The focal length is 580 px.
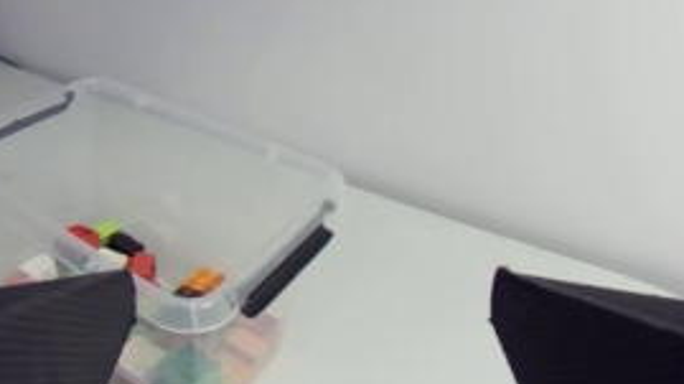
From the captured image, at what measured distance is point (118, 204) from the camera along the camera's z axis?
1.790 ft

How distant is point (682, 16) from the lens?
1.719 feet

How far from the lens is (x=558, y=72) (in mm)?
609

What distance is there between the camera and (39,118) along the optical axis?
463 mm

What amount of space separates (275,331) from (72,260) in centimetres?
22.4

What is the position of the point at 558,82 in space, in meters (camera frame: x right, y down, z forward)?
(0.245, -0.119, 0.613)

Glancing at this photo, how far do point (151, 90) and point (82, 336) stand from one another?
0.81m

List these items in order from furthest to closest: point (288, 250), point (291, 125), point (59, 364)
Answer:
point (291, 125) > point (288, 250) > point (59, 364)

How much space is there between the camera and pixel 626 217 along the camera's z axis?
653 mm

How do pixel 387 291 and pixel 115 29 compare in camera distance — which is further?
pixel 115 29

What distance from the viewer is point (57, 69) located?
900mm

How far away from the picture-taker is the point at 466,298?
1.965 feet

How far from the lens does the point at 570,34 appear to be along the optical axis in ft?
1.92

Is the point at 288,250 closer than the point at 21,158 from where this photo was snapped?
Yes

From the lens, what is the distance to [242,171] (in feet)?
1.52

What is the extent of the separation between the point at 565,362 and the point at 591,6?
0.58m

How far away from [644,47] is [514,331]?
57.7cm

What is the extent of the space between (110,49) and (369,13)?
431 millimetres

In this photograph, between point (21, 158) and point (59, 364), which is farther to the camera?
point (21, 158)

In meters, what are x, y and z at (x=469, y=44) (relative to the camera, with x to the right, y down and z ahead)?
(0.146, -0.166, 0.632)

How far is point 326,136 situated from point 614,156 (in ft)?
1.20

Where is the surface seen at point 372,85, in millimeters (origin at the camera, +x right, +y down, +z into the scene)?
(38, -131, 701)

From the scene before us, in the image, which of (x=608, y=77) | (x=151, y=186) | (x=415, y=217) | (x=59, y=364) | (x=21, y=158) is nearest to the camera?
(x=59, y=364)
